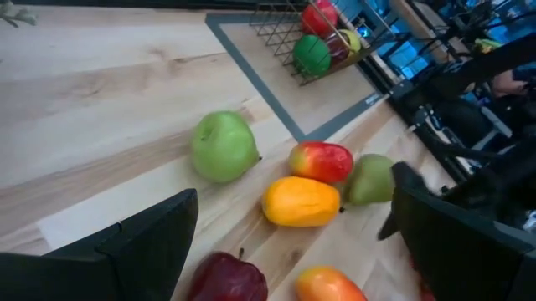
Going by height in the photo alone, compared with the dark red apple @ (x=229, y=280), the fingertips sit higher.
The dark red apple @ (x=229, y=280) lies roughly 13 centimeters from the fingertips.
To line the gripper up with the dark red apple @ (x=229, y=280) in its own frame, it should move 4 centimeters left and 11 centimeters down.
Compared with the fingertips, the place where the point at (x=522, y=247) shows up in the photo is lower.
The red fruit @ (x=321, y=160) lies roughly 25 centimeters from the fingertips.
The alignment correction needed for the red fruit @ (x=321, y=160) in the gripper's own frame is 5 centimeters right and 7 centimeters down.
